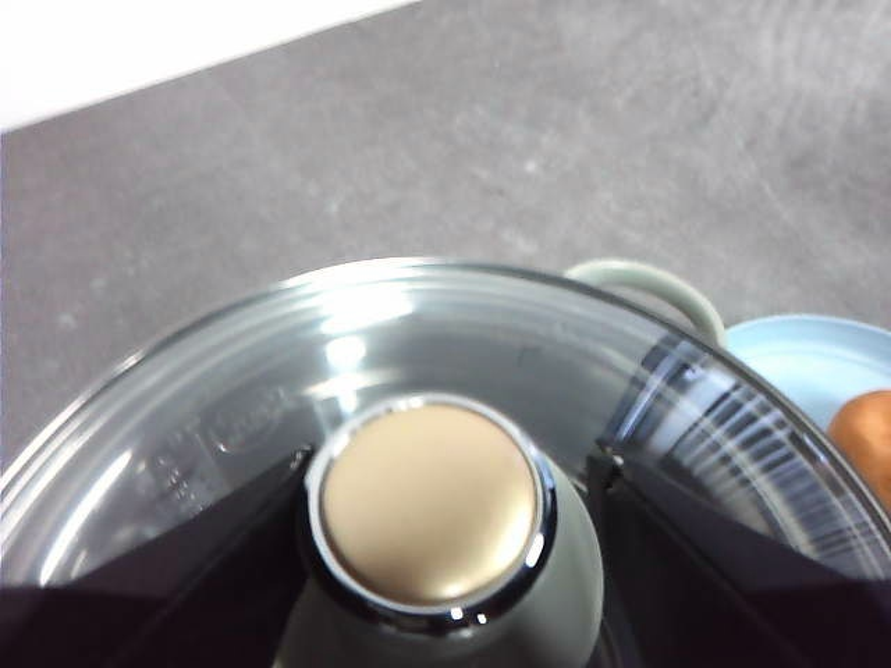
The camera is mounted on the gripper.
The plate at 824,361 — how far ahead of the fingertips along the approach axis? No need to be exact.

226 mm.

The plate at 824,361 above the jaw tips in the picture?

Yes.

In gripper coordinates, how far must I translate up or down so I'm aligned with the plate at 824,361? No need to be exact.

Down 72 mm.

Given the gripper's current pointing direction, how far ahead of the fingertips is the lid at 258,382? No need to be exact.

83 mm.

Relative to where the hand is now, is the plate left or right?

Right.

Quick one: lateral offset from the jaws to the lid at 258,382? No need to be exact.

Left 68 mm.

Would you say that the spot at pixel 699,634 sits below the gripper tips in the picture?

Yes.

